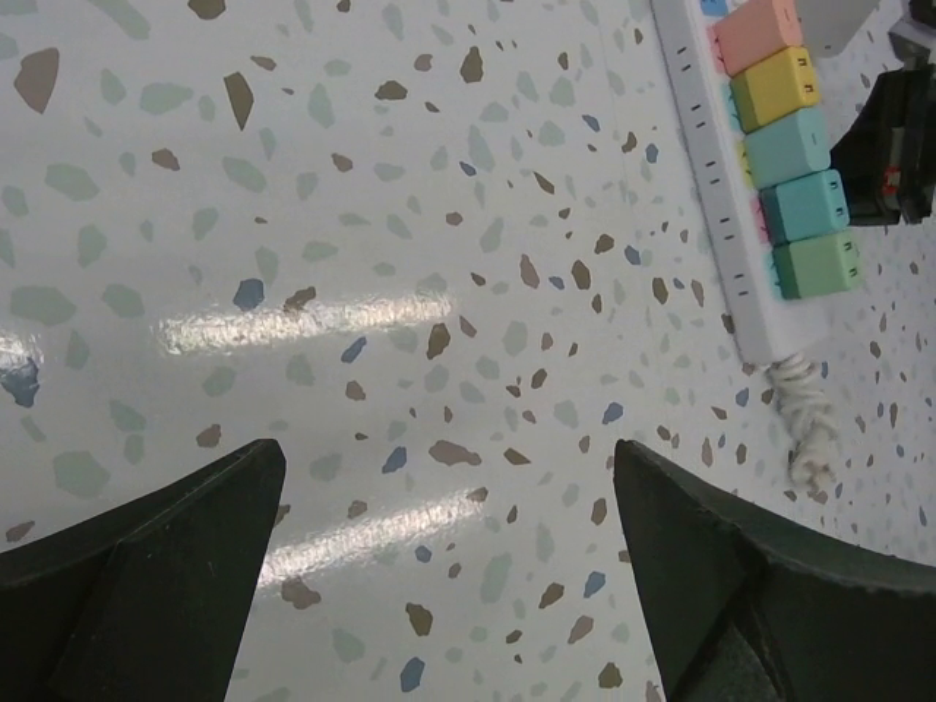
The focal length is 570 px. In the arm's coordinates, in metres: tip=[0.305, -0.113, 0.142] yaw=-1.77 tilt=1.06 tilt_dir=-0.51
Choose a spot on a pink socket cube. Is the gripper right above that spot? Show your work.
Pink socket cube: pixel (762, 28)
Spot straight below the gripper: (315, 443)
Offset right in the image ≈ 0.268 m
Offset up in the image ≈ 0.275 m
Image right, in the arm's axes = (cos(yaw), sin(yaw)) = (cos(-1.77), sin(-1.77)) = (-0.198, -0.980)
Image up, in the arm's axes = (-sin(yaw), cos(yaw)) = (0.980, -0.198)
Move = offset right × image right + offset up × image up = 0.268 × (-0.198, -0.980) + 0.275 × (0.980, -0.198) = (0.216, -0.317) m
Goal = tip + move = (0.305, -0.113) + (0.216, -0.317) = (0.521, -0.430) m
Length of the move = √(0.216² + (-0.317)²) = 0.384 m
Lined up (within 0.02 m)? 0.384 ≥ 0.02, so no
